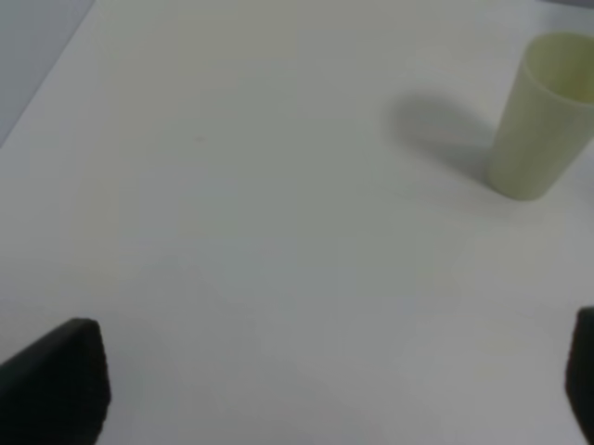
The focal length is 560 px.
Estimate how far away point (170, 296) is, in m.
0.388
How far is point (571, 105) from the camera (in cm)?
35.5
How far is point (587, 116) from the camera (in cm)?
35.8
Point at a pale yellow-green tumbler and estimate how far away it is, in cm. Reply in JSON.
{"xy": [544, 117], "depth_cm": 37.7}
